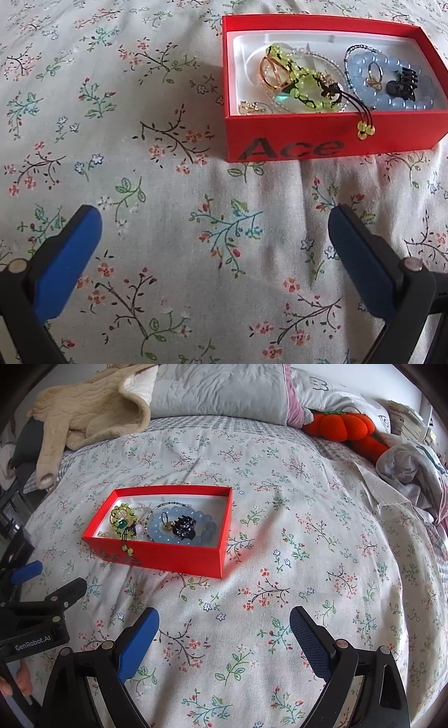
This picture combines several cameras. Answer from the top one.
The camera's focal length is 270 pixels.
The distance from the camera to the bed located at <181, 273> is 0.159 m.
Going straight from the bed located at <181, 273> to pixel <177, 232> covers 0.026 m.
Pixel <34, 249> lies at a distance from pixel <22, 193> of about 0.047 m.
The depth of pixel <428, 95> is 0.153 m.
